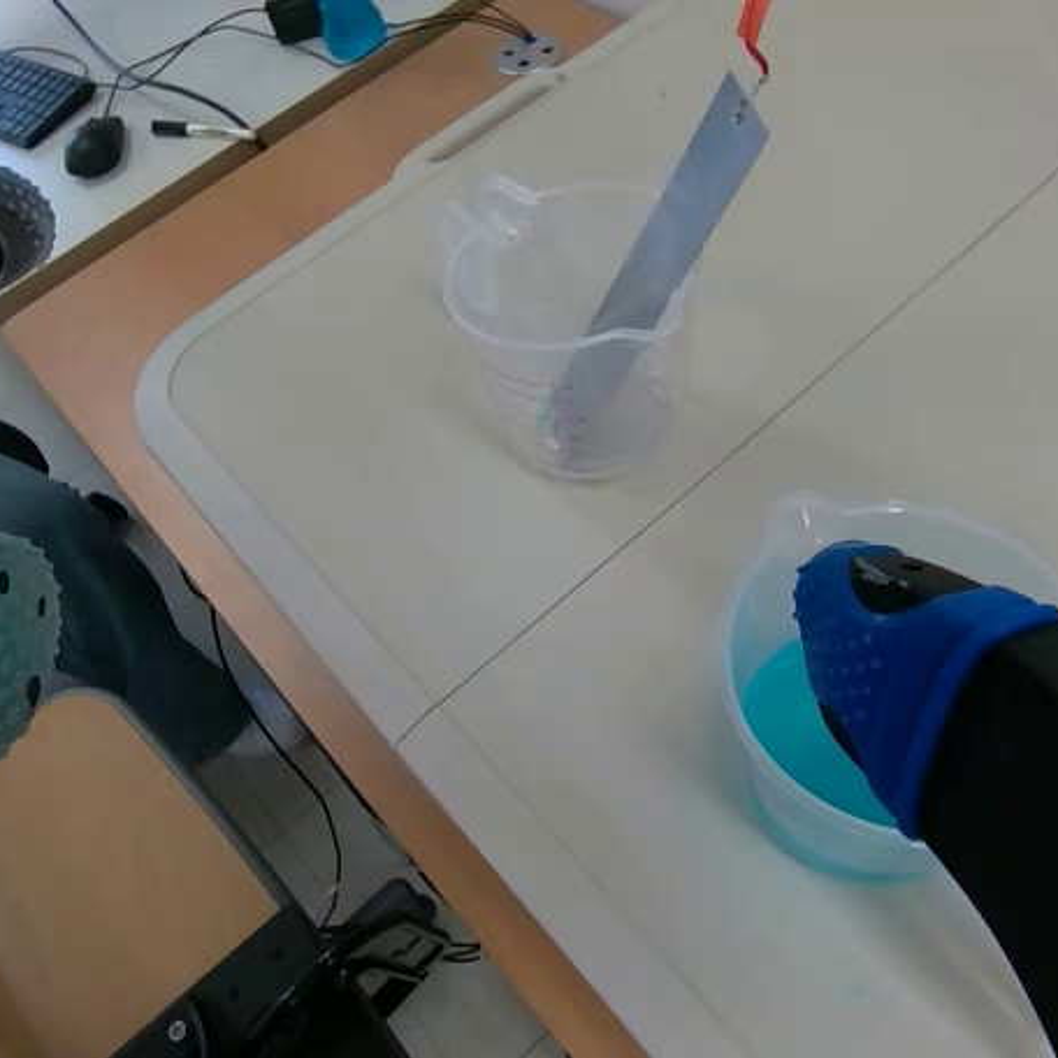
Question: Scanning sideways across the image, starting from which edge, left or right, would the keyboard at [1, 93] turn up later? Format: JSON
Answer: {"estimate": "right"}

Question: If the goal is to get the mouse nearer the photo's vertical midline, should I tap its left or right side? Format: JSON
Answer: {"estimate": "left"}

